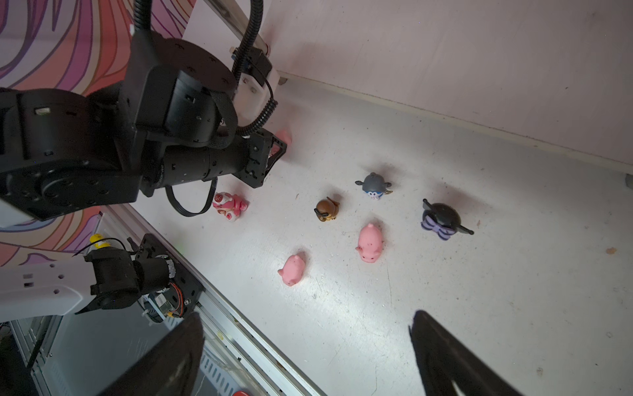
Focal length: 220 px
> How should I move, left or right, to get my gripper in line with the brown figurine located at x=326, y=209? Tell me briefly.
Horizontally, the brown figurine located at x=326, y=209 is offset from the gripper to the right.
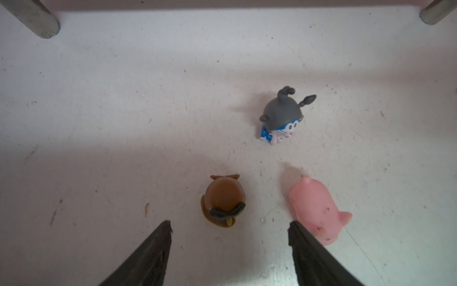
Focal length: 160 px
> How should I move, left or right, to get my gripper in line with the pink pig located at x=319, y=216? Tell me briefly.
Horizontally, the pink pig located at x=319, y=216 is offset from the gripper to the right.
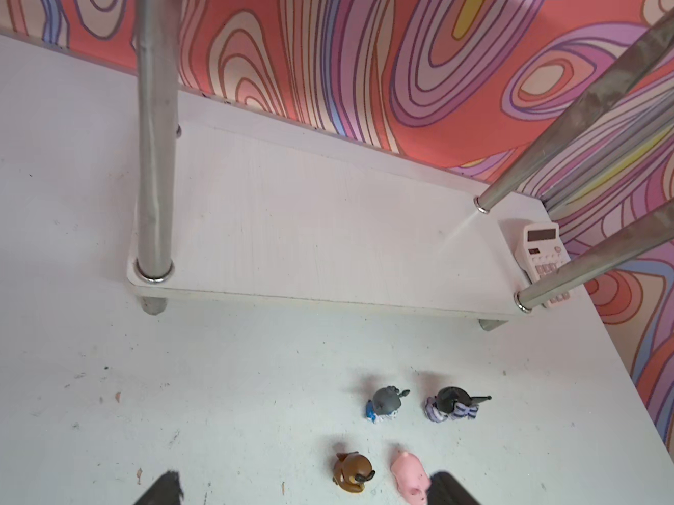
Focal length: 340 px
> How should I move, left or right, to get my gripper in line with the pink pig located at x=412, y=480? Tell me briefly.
Horizontally, the pink pig located at x=412, y=480 is offset from the gripper to the right.
